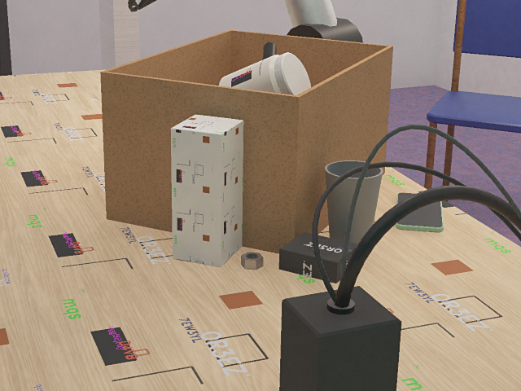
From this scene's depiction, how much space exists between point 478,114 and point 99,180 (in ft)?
6.709

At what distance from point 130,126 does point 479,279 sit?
1.698 ft

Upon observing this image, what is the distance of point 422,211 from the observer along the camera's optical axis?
1.392 metres

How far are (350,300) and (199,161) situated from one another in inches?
17.67

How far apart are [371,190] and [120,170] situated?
1.186ft

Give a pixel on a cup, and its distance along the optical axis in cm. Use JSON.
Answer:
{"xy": [344, 198], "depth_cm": 123.0}

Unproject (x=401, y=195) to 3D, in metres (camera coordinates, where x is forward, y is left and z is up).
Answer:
(1.459, -0.223, 0.001)

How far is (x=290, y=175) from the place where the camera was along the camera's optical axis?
47.57 inches

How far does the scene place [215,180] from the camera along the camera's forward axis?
1.168 metres

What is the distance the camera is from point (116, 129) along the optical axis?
4.279ft

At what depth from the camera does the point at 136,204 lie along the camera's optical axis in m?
1.329

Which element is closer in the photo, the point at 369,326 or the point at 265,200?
the point at 369,326

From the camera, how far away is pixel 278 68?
1.264 m

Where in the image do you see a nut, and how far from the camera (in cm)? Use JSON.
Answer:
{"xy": [251, 261], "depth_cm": 119.7}

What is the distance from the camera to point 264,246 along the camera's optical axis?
4.129ft

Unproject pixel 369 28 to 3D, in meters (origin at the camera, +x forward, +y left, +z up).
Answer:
(5.439, -0.645, 0.980)

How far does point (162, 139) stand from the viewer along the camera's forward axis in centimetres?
127.6

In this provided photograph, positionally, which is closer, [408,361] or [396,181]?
[408,361]

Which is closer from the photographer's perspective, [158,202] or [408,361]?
[408,361]
